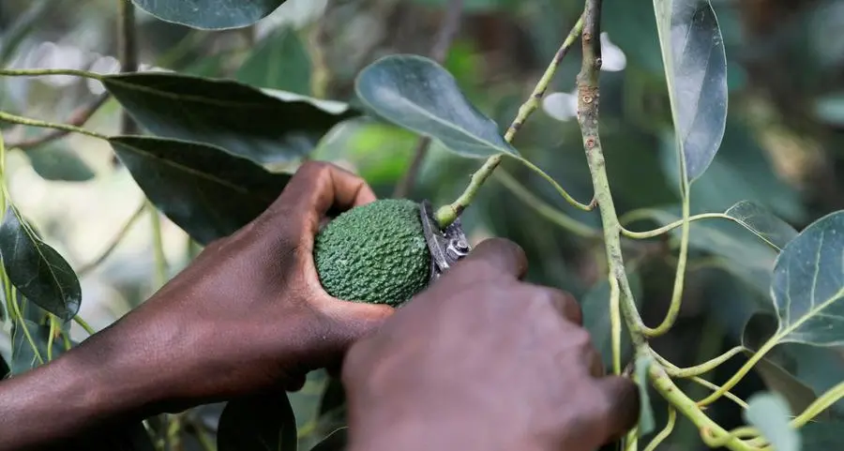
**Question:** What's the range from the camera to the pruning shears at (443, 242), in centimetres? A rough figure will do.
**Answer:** It's roughly 73 centimetres from the lens.

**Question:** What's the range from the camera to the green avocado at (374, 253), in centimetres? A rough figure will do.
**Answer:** It's roughly 72 centimetres from the lens.

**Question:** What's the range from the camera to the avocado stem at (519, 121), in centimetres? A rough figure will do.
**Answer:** It's roughly 74 centimetres from the lens.

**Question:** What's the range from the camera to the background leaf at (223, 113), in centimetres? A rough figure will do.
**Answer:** It's roughly 85 centimetres from the lens.

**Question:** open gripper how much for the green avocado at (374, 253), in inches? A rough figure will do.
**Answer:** The green avocado at (374, 253): about 3 inches.

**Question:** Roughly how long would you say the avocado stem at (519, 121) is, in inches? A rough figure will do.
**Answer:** Looks like 6 inches.

